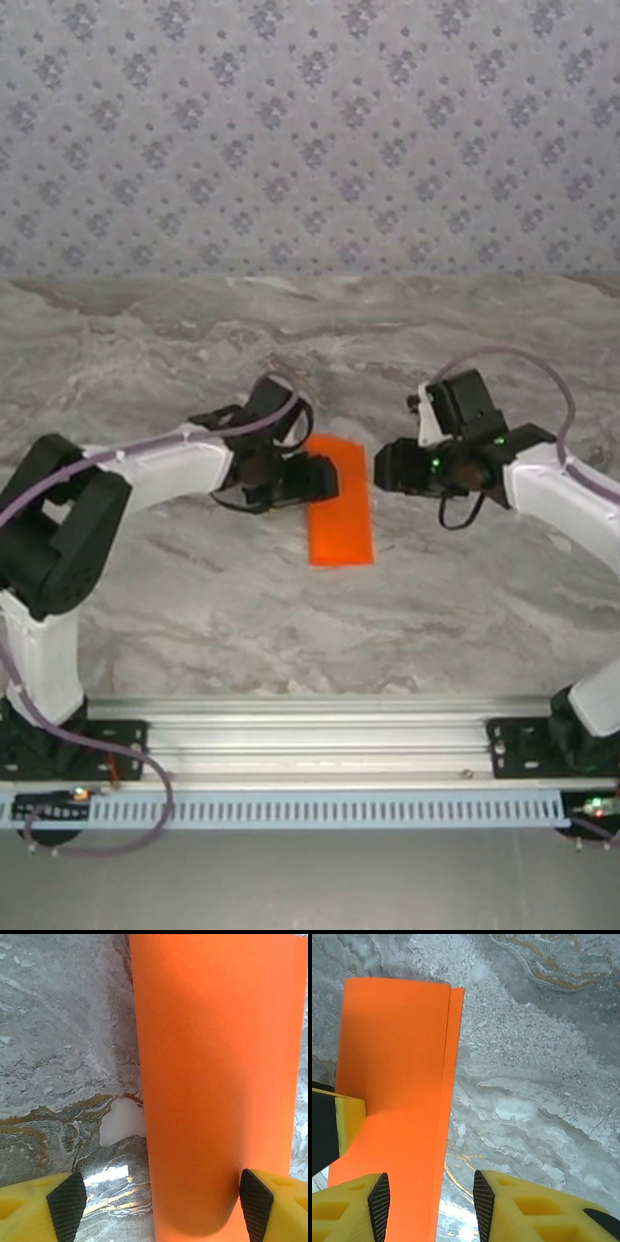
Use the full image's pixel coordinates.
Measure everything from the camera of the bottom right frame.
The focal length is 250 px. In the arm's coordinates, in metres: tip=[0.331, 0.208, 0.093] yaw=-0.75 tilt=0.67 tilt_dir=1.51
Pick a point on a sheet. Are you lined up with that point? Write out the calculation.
Sheet: at (395, 1056)
Spot straight below the gripper: (485, 1148)
Gap right in the image ≈ -0.061 m
Gap up in the image ≈ 0.064 m
Image right, in the arm's axes = (cos(yaw), sin(yaw)) = (cos(-0.75), sin(-0.75)) = (0.732, -0.682)
Image up, in the arm's axes = (-sin(yaw), cos(yaw)) = (0.682, 0.732)
Move = gap right * image right + gap up * image up = -0.061 * (0.732, -0.682) + 0.064 * (0.682, 0.732) = (-0.001, 0.088) m
New position = tip + move = (0.331, 0.208) + (-0.001, 0.088) = (0.330, 0.296) m
Distance to move = sqrt((-0.001)^2 + 0.088^2) = 0.088 m
Lined up (within 0.02 m)? 0.088 >= 0.02, so no
